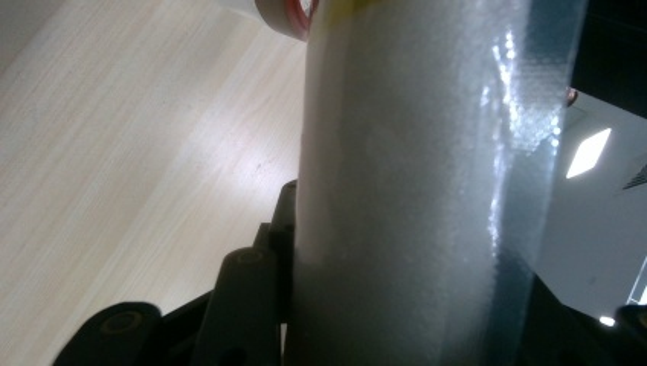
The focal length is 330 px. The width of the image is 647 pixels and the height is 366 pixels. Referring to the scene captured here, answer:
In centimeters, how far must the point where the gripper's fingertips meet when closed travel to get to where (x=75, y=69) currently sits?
14.9

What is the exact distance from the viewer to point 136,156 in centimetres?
21.7

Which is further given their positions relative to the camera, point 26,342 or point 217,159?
point 217,159

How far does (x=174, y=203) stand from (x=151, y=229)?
27 millimetres

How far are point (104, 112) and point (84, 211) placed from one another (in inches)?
2.57

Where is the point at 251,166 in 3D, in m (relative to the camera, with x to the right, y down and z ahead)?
(-0.080, -0.018, 0.372)

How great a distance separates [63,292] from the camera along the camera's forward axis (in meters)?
0.219

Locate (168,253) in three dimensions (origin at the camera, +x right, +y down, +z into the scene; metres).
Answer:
(-0.144, 0.066, 0.308)

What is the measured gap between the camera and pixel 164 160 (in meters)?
0.242

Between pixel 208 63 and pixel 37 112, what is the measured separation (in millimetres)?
110

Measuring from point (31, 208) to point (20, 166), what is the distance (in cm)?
2.6

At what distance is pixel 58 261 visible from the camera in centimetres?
20.3

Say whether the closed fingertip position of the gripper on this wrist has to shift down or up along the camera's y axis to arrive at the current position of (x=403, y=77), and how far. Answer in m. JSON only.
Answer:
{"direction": "up", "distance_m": 0.024}

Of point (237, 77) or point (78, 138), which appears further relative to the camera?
point (237, 77)

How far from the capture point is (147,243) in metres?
0.272

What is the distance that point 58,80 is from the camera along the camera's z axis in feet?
0.504

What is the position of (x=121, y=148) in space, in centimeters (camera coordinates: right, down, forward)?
(-12.4, -2.1, 20.4)

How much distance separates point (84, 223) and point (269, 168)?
0.761ft

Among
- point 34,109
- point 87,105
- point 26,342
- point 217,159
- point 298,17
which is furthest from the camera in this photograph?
point 217,159

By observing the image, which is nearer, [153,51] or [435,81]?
[435,81]

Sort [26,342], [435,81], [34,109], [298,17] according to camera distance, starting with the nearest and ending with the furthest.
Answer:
[435,81] < [298,17] < [34,109] < [26,342]

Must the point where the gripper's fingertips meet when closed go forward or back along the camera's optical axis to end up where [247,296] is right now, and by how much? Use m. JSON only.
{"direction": "back", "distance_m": 0.049}

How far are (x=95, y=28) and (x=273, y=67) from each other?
0.565ft

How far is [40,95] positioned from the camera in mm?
150

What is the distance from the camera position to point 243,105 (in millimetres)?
299

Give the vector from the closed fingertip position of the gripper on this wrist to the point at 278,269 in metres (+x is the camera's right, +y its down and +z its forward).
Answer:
(-0.019, 0.013, -0.038)

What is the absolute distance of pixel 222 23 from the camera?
22.7 centimetres
